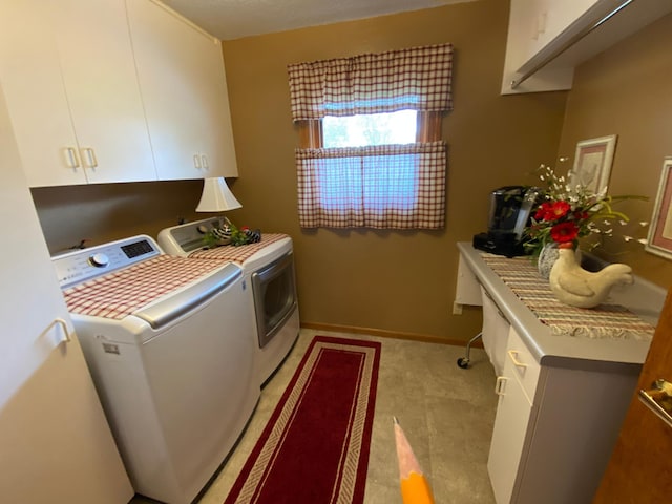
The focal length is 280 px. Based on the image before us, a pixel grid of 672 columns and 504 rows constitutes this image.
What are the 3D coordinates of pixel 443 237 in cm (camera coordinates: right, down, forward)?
(81, -11, 213)

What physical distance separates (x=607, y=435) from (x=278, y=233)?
216 centimetres

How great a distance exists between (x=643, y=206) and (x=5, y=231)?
223 centimetres

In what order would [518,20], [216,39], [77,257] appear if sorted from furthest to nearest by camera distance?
1. [216,39]
2. [518,20]
3. [77,257]

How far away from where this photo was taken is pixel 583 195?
1.13 meters

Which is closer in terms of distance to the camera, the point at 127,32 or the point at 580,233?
the point at 580,233

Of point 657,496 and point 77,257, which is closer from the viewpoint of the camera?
point 657,496

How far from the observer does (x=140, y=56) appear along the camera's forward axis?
4.92 ft

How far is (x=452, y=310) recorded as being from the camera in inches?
89.7

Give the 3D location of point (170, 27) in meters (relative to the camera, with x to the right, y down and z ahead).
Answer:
(-0.98, -1.33, 1.68)

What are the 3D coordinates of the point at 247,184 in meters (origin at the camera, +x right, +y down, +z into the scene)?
(-0.76, -0.58, 2.42)

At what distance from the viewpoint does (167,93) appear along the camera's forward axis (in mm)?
1677

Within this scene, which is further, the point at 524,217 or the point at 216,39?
the point at 216,39

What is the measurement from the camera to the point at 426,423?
1.65 m

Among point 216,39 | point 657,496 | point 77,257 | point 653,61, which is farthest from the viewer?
point 216,39

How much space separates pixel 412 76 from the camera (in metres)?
1.84

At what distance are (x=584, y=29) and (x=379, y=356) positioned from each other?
211 centimetres

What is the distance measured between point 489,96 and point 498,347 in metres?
1.56

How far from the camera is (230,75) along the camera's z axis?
2203 millimetres

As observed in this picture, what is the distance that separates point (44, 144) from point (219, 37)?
153cm

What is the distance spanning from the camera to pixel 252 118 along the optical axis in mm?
2254

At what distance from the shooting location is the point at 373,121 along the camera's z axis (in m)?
2.03

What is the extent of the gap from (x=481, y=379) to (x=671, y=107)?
1.70 metres
